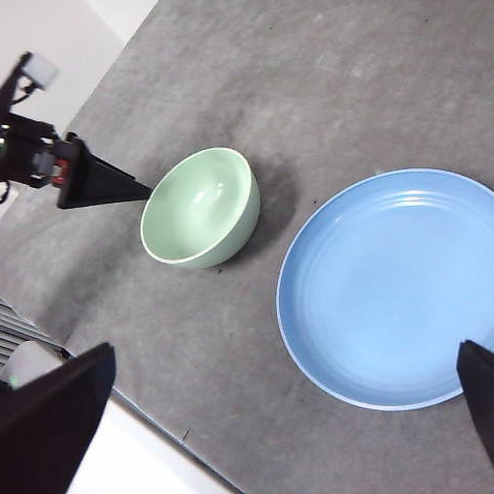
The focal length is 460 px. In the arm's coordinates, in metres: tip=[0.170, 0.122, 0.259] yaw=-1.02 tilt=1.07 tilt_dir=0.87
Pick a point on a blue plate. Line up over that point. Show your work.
Blue plate: at (407, 286)
Where the gripper would land: (476, 483)
Gap right in the image ≈ -0.019 m
Gap up in the image ≈ 0.139 m
Image right, in the arm's axes = (cos(yaw), sin(yaw)) = (cos(-1.02), sin(-1.02)) = (0.523, -0.852)
Image up, in the arm's axes = (-sin(yaw), cos(yaw)) = (0.852, 0.523)
Move = gap right × image right + gap up × image up = -0.019 × (0.523, -0.852) + 0.139 × (0.852, 0.523) = (0.108, 0.089) m
Goal = tip + move = (0.170, 0.122) + (0.108, 0.089) = (0.278, 0.211) m
Distance to move = √(0.108² + 0.089²) = 0.140 m
Already lined up (within 0.02 m)? 0.140 ≥ 0.02, so no
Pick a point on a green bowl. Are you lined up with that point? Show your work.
Green bowl: at (202, 205)
Where the gripper would land: (476, 483)
Gap right in the image ≈ -0.232 m
Gap up in the image ≈ 0.299 m
Image right, in the arm's axes = (cos(yaw), sin(yaw)) = (cos(-1.02), sin(-1.02)) = (0.523, -0.852)
Image up, in the arm's axes = (-sin(yaw), cos(yaw)) = (0.852, 0.523)
Move = gap right × image right + gap up × image up = -0.232 × (0.523, -0.852) + 0.299 × (0.852, 0.523) = (0.133, 0.354) m
Goal = tip + move = (0.170, 0.122) + (0.133, 0.354) = (0.303, 0.476) m
Distance to move = √(0.133² + 0.354²) = 0.378 m
Lined up (within 0.02 m)? 0.378 ≥ 0.02, so no
